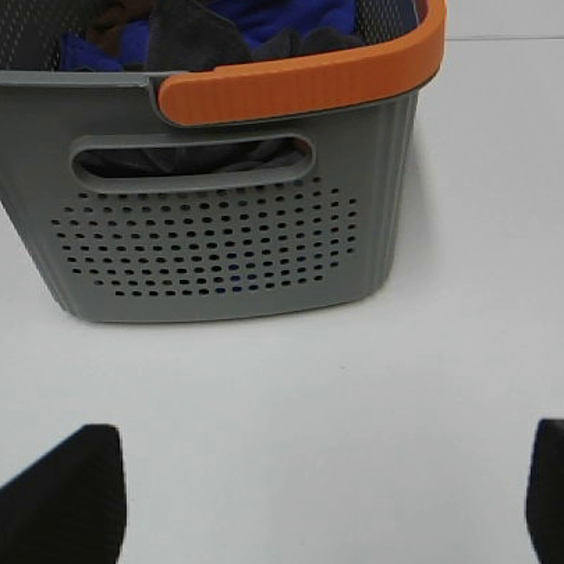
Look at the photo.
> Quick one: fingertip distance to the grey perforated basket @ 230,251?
28.9 cm
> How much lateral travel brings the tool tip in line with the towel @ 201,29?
left by 7.4 cm
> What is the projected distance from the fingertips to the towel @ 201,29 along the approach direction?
37.3 cm
